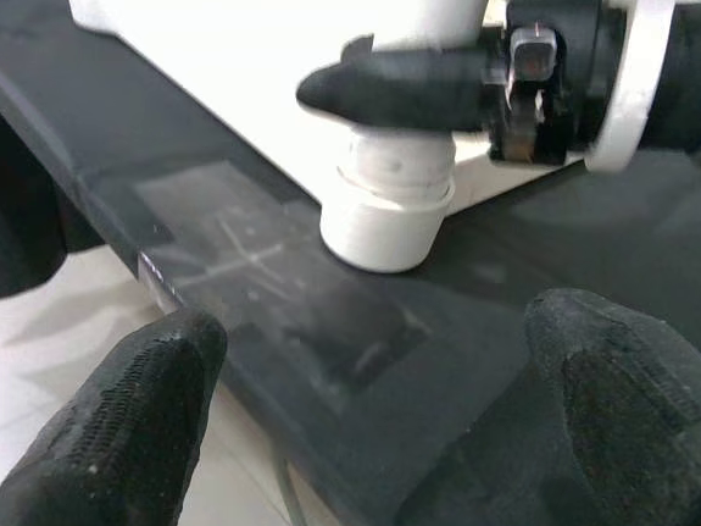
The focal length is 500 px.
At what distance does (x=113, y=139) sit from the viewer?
0.264m

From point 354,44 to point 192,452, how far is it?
0.155 metres

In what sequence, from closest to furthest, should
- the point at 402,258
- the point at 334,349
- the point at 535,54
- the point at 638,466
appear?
the point at 638,466, the point at 535,54, the point at 334,349, the point at 402,258

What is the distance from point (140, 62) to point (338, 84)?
9.71 inches

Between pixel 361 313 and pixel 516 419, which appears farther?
pixel 361 313

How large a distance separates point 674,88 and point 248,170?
0.192 metres

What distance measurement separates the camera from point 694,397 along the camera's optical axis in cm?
6.2

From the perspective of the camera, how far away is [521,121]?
0.488 feet

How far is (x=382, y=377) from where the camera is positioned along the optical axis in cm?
18.0

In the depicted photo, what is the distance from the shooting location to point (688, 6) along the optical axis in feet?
0.455

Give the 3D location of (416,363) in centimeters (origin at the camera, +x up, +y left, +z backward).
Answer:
(-3.8, -2.5, -18.7)

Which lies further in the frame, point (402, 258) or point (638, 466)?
point (402, 258)

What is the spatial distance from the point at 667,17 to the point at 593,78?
0.069 feet

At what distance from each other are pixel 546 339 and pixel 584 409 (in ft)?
0.050

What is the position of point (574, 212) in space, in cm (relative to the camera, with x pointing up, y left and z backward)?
(3.0, -13.5, -29.6)

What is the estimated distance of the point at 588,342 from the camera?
0.260 feet

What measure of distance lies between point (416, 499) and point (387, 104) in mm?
125

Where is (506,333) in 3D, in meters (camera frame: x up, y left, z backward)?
(-0.030, -0.065, -0.207)

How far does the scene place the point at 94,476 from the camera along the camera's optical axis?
59 mm

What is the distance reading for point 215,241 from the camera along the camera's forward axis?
0.219 meters

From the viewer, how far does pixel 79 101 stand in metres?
0.289

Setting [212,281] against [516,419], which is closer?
[516,419]

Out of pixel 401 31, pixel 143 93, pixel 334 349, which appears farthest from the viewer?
pixel 143 93
